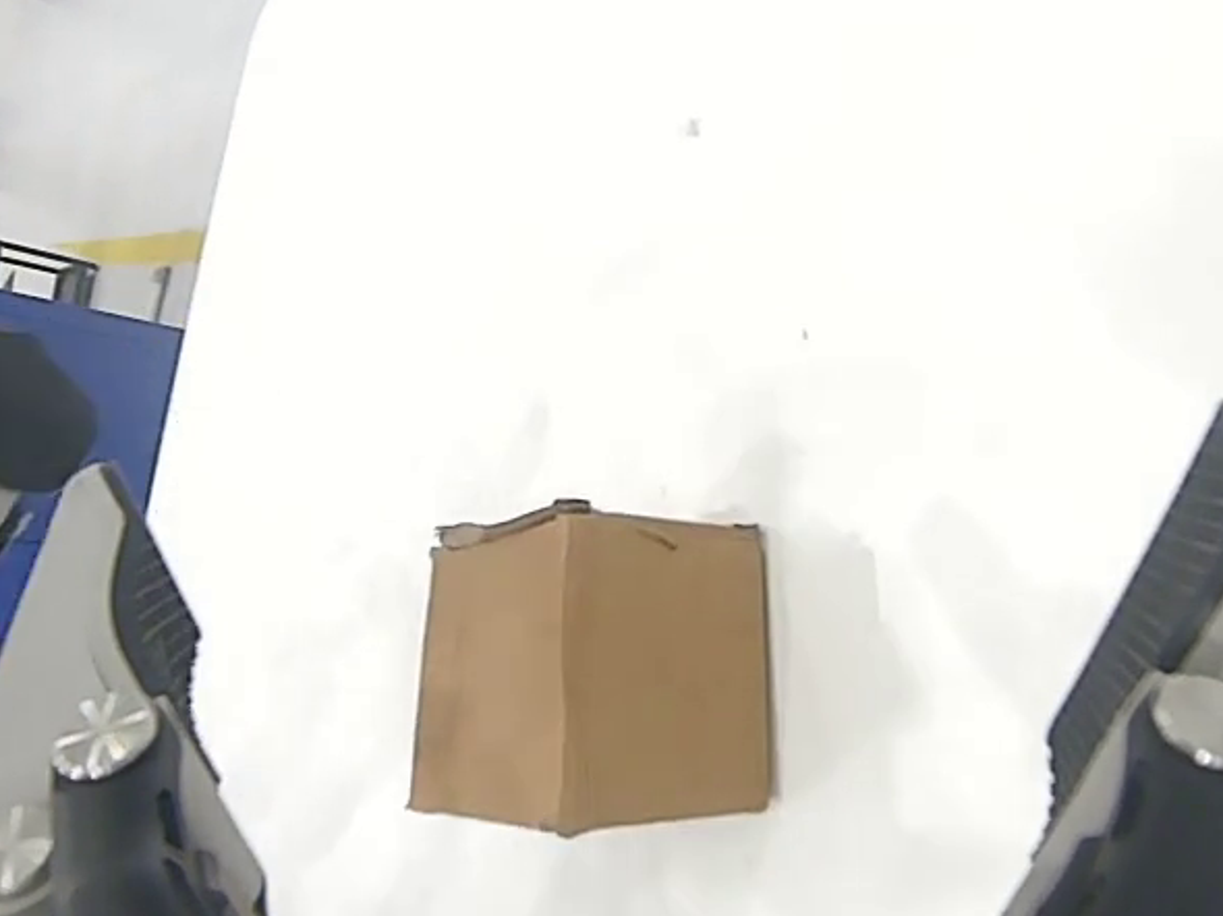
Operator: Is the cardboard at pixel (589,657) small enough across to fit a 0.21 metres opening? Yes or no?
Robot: yes
